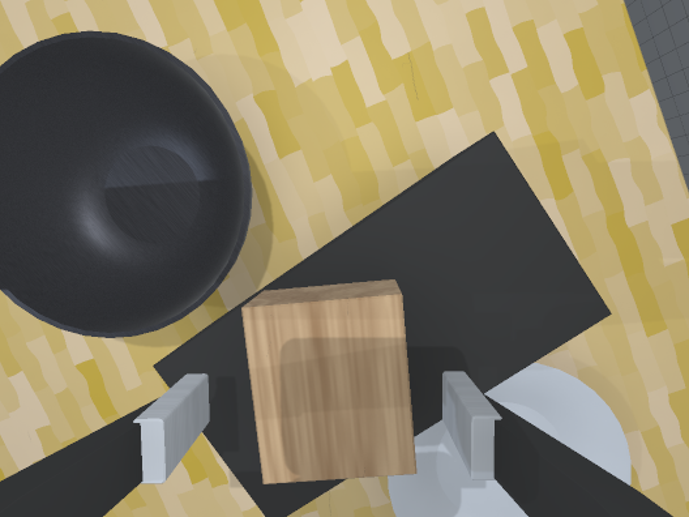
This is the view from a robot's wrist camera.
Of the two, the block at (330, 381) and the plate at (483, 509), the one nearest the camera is the block.
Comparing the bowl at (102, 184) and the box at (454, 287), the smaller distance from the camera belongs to the box.
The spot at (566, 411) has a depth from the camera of 25.3cm.
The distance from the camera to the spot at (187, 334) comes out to 27.0cm.
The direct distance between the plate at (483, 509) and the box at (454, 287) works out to 19.0cm.
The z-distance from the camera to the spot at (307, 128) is 25.1cm.
